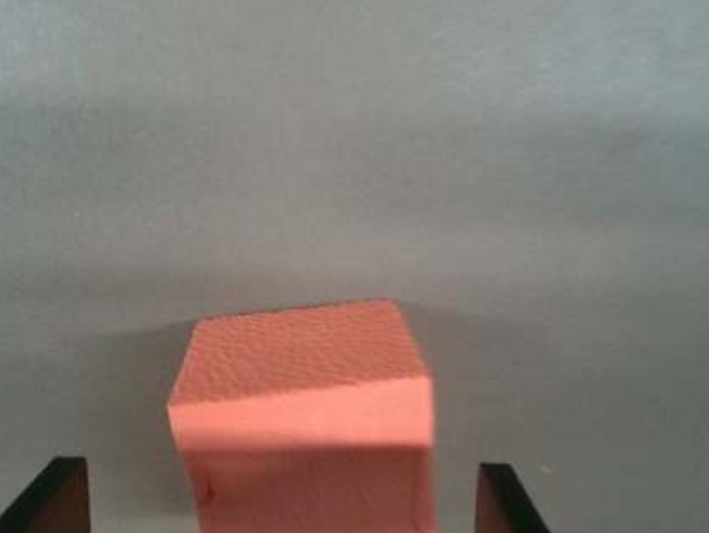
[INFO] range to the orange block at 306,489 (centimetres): 15
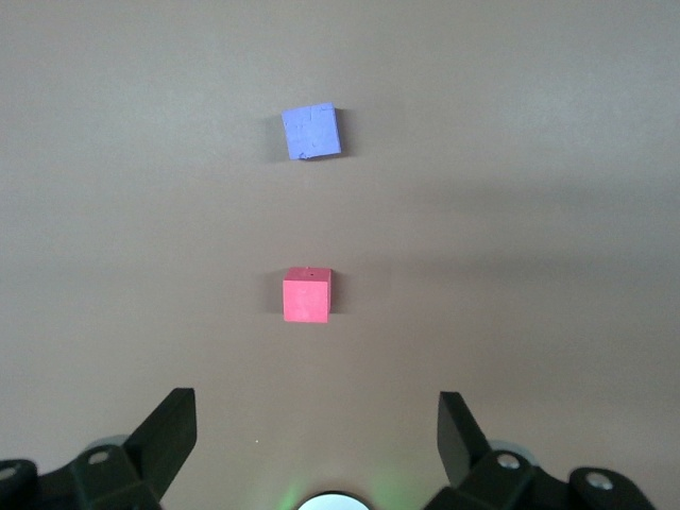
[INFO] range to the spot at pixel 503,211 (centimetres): 57
